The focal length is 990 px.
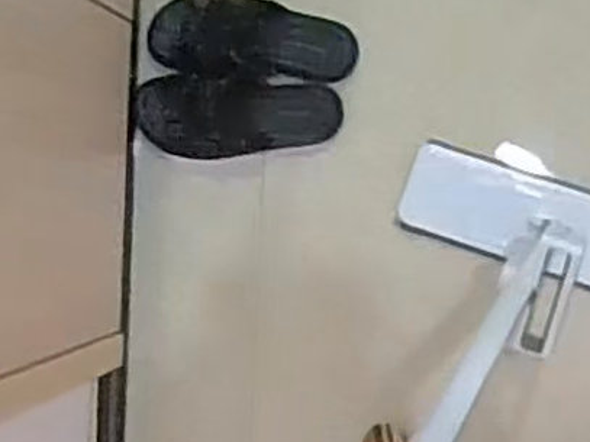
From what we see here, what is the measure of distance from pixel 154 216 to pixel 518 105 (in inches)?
18.34

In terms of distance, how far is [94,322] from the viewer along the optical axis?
1.07m

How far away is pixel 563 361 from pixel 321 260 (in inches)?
12.16

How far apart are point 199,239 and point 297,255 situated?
0.409 ft

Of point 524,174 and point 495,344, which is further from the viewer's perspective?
point 524,174

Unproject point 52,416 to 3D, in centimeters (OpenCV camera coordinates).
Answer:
(-24.5, 19.8, 100.1)

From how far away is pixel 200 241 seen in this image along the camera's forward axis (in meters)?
1.22

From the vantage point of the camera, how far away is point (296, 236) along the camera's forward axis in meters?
1.20

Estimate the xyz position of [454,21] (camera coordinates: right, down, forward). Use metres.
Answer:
(0.183, -0.229, 1.149)

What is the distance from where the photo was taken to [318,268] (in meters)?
1.20

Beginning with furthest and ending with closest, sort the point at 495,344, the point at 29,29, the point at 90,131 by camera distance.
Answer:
the point at 90,131
the point at 29,29
the point at 495,344

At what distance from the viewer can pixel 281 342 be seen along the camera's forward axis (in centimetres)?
120.6

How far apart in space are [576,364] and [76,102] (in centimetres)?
64.1

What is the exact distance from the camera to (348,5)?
117.4cm

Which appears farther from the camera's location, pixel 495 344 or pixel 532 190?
pixel 532 190

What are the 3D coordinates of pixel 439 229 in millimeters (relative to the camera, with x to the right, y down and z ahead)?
(173, 11, 1189)

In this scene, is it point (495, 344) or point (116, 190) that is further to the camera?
point (116, 190)

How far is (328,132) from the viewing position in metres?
1.19

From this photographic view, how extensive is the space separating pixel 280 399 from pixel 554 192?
1.342ft

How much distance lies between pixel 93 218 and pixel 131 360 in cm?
30.0

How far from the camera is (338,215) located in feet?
3.93

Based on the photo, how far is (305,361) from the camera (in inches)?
47.41

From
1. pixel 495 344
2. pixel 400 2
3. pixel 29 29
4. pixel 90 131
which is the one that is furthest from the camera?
pixel 400 2
